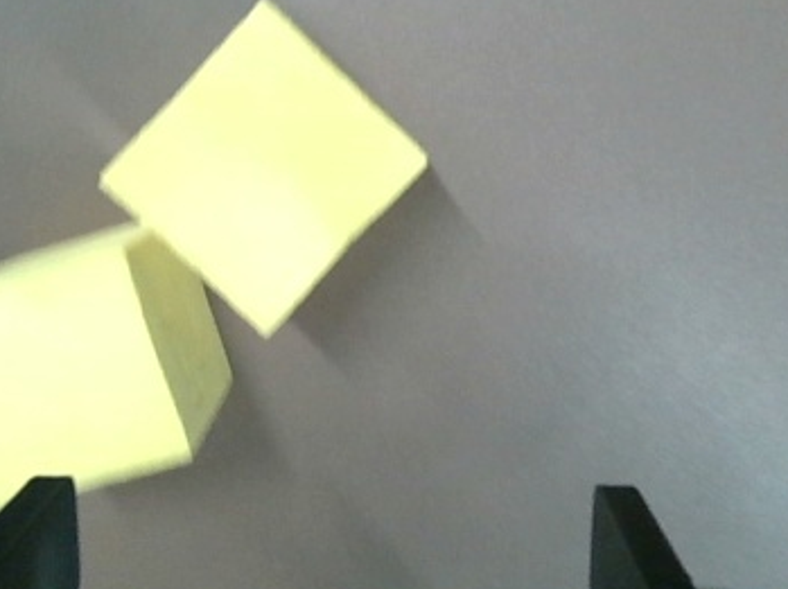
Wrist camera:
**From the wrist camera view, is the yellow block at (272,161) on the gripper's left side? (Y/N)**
Y.

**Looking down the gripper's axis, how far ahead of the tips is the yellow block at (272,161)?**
6.8 cm forward.

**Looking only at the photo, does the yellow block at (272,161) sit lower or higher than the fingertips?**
Higher.

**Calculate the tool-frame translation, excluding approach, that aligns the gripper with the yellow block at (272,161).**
2.0 cm left; 6.6 cm up.

